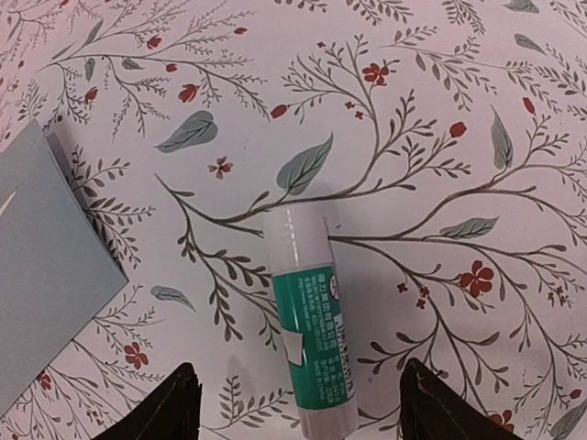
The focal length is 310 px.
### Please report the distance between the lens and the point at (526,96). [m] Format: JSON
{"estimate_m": 0.126}

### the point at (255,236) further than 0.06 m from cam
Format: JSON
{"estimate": true}

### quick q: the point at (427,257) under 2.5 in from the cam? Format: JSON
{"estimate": false}

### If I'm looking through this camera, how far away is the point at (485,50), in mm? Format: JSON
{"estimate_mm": 133}

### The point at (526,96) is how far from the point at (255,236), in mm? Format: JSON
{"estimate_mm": 158}

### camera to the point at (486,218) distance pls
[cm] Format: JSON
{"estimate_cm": 12.1}

